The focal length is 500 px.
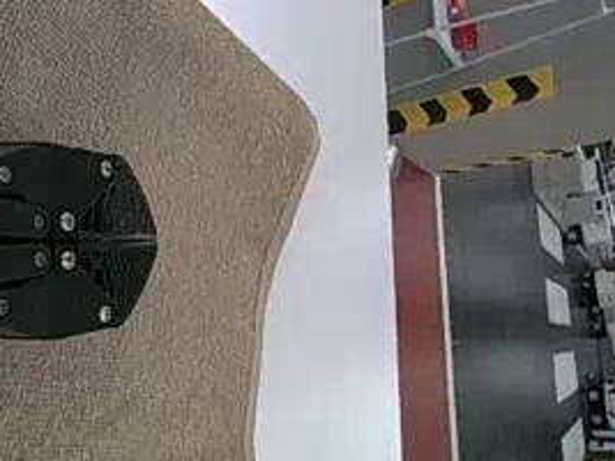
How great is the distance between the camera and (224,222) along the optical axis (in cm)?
28.1

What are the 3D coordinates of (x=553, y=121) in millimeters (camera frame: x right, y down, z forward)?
(1121, -497, 2236)

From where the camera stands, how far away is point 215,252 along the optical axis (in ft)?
0.900

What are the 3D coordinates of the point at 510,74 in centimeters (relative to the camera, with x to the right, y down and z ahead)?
(82.7, -63.4, 201.6)

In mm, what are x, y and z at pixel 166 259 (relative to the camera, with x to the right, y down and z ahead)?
(-69, 14, 249)

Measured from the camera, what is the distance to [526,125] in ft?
7.459

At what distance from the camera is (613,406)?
7800 millimetres

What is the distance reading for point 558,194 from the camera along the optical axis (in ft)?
23.404

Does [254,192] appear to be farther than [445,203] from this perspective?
No

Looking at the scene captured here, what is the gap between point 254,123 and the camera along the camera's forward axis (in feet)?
0.975

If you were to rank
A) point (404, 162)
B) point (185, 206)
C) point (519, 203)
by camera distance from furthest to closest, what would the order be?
point (519, 203), point (404, 162), point (185, 206)

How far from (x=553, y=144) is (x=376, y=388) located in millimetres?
2478

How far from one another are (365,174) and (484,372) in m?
3.576

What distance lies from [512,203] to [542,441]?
238.4 cm

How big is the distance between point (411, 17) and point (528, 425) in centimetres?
381.0

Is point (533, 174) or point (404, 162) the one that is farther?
point (533, 174)

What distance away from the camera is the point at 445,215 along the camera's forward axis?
328.7cm

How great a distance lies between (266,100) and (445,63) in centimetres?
205.8

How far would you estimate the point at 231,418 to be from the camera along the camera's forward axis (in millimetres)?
267

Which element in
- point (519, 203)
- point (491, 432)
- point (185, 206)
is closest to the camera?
point (185, 206)

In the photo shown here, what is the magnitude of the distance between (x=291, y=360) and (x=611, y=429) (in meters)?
9.405

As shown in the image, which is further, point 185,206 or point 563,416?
point 563,416

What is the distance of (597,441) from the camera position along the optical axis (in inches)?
305.55
